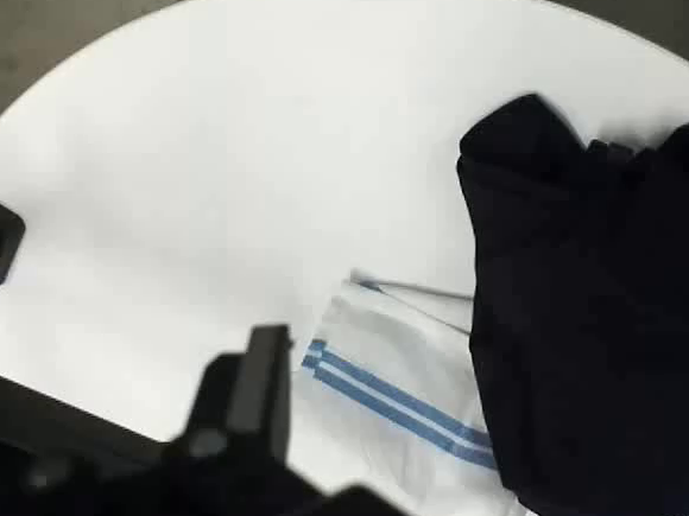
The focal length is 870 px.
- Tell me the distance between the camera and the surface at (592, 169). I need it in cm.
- 56.3 centimetres
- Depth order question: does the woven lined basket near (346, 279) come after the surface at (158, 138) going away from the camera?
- not visible
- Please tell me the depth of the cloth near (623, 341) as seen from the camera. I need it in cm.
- 54.8 centimetres
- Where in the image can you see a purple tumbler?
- purple tumbler not visible
